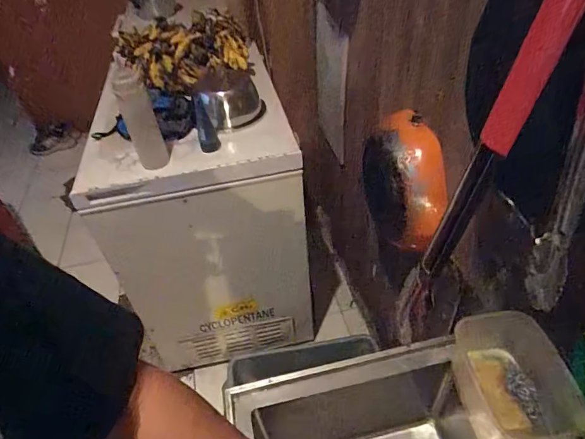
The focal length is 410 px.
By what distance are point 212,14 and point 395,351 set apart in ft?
3.223

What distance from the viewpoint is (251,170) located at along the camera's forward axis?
0.934 meters

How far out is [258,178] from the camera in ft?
3.147

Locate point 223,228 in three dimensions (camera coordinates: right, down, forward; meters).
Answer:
(-0.176, 0.022, 1.044)

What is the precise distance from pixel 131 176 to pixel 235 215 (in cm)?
25.9

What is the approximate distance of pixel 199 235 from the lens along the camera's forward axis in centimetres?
104.1

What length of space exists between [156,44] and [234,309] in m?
0.787

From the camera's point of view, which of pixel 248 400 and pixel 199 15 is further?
pixel 199 15

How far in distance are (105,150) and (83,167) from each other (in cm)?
6.7

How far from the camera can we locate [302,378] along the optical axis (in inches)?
25.78

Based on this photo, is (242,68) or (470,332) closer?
(470,332)

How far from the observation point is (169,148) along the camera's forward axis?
3.250 feet

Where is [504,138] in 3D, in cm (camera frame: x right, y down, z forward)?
(10.7, -4.1, 20.8)

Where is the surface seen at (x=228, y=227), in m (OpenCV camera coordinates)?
(-0.163, 0.020, 1.047)

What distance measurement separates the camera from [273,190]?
1.000m

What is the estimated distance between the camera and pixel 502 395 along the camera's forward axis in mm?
608

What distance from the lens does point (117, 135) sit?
0.998 meters

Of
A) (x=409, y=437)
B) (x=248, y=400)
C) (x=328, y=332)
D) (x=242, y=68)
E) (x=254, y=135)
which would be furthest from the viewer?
(x=328, y=332)

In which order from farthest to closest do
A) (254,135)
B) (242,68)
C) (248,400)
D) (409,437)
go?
1. (242,68)
2. (254,135)
3. (409,437)
4. (248,400)

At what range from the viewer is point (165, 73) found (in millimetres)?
1080

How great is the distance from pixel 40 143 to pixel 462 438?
2.439m

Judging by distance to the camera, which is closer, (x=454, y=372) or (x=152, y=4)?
(x=454, y=372)

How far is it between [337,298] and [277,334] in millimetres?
329
